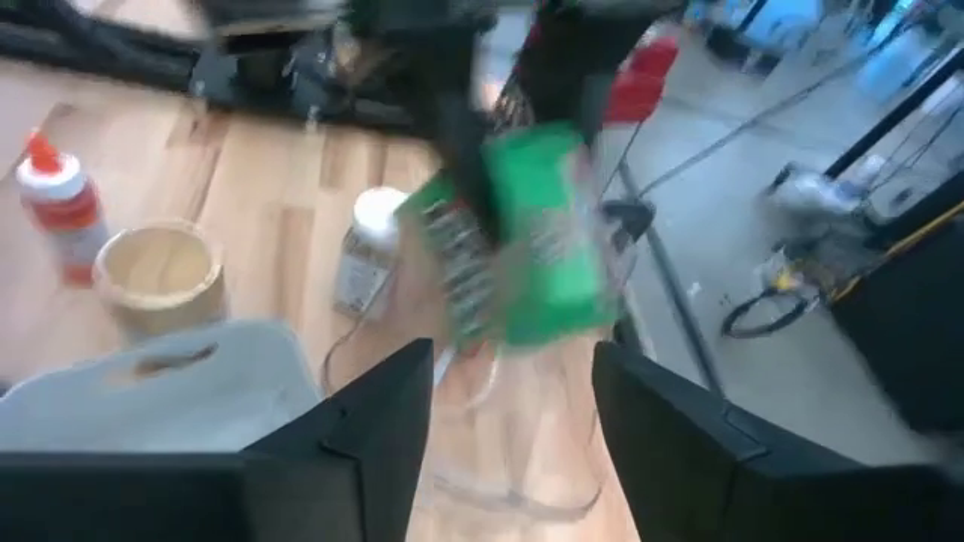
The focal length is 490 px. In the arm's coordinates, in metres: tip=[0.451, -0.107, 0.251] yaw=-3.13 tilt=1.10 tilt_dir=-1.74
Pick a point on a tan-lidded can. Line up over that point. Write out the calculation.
Tan-lidded can: pixel (158, 264)
Spot straight below the gripper: below the picture
Error right in the picture ≈ -0.143 m
Error up in the picture ≈ 0.119 m
Picture right, in the arm's axes = (cos(yaw), sin(yaw)) = (cos(-3.13), sin(-3.13)) = (-1.000, -0.012)
Picture up, in the arm's axes = (-sin(yaw), cos(yaw)) = (0.012, -1.000)
Move = error right × picture right + error up × picture up = -0.143 × (-1.000, -0.012) + 0.119 × (0.012, -1.000) = (0.144, -0.117) m
New position = tip + move = (0.451, -0.107) + (0.144, -0.117) = (0.595, -0.224) m
Length of the move = √(0.144² + (-0.117)²) = 0.186 m
Lined up already (within 0.02 m)? 0.186 ≥ 0.02, so no
